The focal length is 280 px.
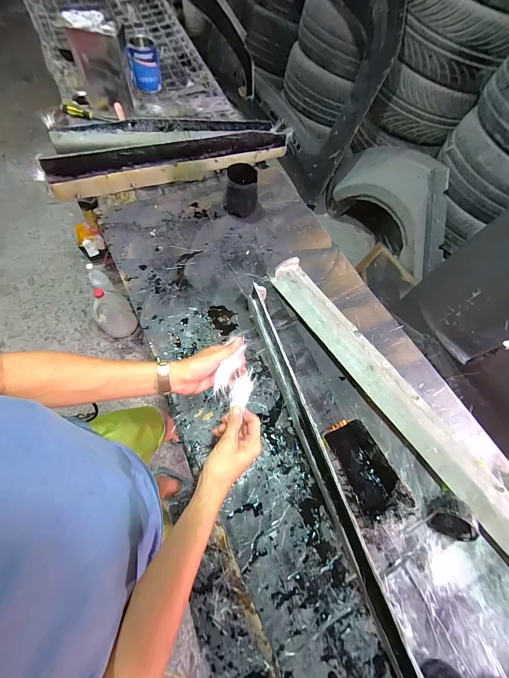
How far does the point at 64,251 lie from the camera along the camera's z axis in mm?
1608

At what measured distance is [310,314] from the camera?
750 mm

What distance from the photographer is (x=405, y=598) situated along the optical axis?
1.706ft

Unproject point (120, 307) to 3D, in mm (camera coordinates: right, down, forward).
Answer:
(-609, -142, 1260)

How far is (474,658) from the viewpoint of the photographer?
0.49m

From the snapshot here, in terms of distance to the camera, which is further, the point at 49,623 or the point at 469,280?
the point at 469,280

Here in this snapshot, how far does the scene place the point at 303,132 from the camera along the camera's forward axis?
1.76m

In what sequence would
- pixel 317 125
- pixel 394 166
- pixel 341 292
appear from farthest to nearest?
1. pixel 317 125
2. pixel 394 166
3. pixel 341 292

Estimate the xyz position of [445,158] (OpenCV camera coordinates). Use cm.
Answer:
(92.5, -87.5, 134.0)

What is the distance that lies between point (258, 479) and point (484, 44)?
1.91m

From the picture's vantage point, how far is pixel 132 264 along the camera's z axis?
775 mm

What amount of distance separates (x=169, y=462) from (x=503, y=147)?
192.8 cm

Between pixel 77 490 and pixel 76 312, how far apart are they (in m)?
1.42

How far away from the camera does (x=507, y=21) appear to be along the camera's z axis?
43.22 inches

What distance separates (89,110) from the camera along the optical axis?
39.16 inches

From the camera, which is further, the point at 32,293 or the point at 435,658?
the point at 32,293

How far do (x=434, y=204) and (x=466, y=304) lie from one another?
0.66m

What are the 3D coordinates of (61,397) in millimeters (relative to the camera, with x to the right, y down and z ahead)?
(-261, 80, 376)

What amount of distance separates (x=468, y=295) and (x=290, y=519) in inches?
39.77

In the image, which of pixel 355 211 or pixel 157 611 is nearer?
pixel 157 611

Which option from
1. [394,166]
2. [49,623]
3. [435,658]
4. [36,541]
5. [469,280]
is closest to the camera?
[49,623]

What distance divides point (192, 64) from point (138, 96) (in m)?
0.35

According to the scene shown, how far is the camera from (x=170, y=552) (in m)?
0.33
